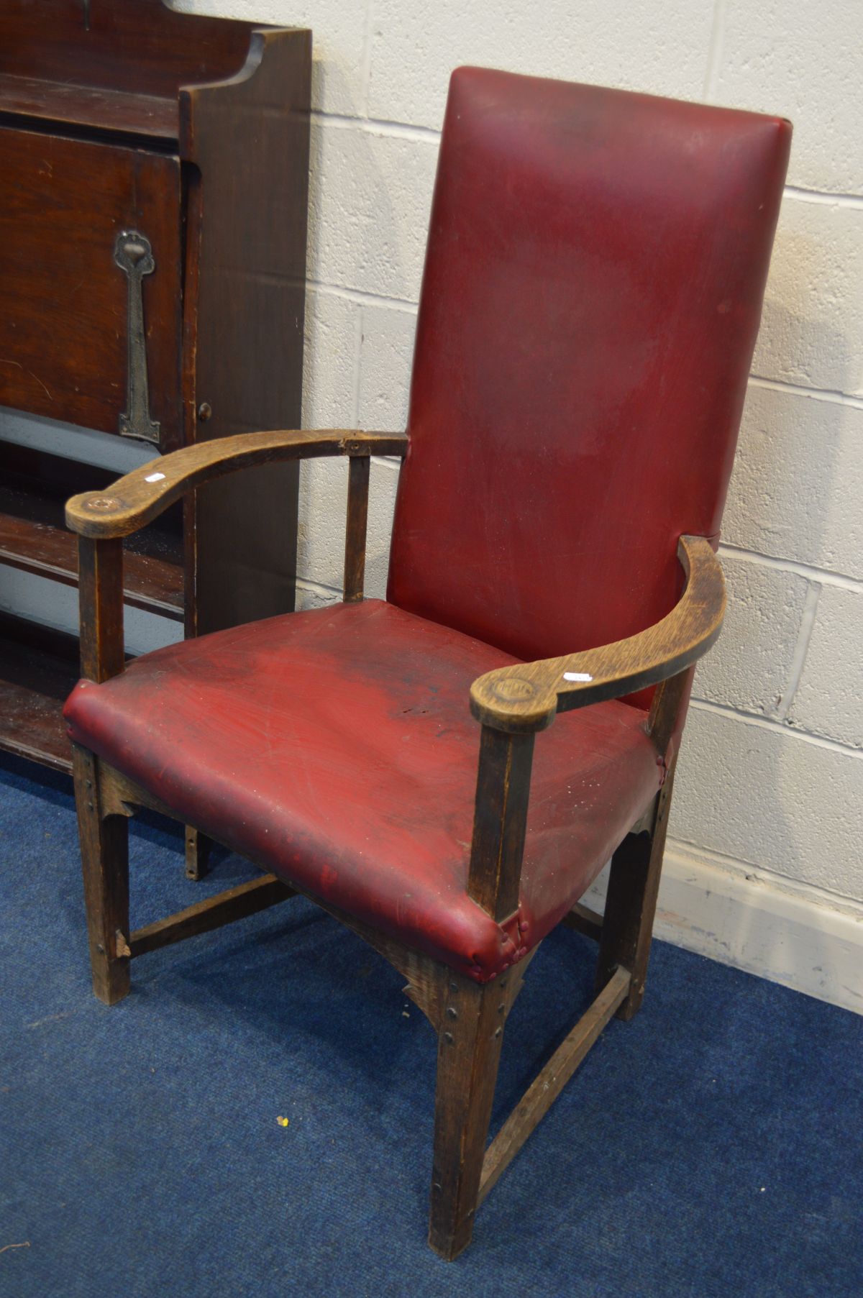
How far is point (212, 577) from me, looking through this camera, in m? Answer in JSON.

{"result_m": 2.56}

How far into the scene is point (19, 927), counting from the camera, in m? Answer in JSON.

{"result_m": 2.59}

Could you work out the distance between the red vinyl seat cushion at (366, 771) and point (665, 80), in m? Answer in JSON.

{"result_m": 0.94}

What's the distance to the red vinyl seat cushion at (366, 771) from the camera position, in m? Answer in JSON.

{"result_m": 2.09}

Now find how far point (761, 430) is from point (19, 927). [m] Answer in JSON.

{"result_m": 1.22}

How far back from the lens is point (665, 80), in m? Answer in JSON.

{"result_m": 2.30}

